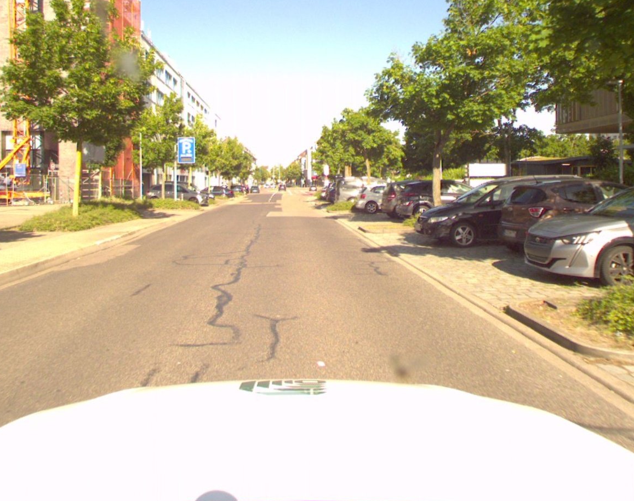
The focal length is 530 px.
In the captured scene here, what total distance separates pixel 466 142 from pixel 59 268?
48.7 metres

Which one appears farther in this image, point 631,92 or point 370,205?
point 370,205

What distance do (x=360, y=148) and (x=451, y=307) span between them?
25311mm

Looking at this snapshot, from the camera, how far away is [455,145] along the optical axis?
50.5 metres

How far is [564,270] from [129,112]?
15356 mm

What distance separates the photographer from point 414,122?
57.2 ft

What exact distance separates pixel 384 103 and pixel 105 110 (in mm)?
9009

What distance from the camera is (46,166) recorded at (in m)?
40.3

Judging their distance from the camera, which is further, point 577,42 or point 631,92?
point 631,92

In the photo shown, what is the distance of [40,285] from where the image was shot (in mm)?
8151

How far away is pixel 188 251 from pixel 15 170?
1158 inches

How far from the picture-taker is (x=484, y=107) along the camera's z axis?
1501cm

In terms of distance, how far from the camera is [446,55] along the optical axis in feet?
50.4

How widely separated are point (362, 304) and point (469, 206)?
677 centimetres

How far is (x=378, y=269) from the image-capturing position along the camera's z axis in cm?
973

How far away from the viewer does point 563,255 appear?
7943 millimetres

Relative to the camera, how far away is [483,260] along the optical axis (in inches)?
414

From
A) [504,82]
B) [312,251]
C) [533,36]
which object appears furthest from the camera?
[504,82]

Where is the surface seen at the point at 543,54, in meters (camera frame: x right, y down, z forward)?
(2.89, -2.50, 6.82)

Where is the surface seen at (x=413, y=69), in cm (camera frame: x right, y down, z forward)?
(328, -620, 1800)

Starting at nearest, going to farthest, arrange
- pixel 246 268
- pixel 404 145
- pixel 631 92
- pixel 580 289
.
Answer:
pixel 580 289 < pixel 246 268 < pixel 631 92 < pixel 404 145

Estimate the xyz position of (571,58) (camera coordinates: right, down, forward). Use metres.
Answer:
(3.22, -2.43, 6.79)
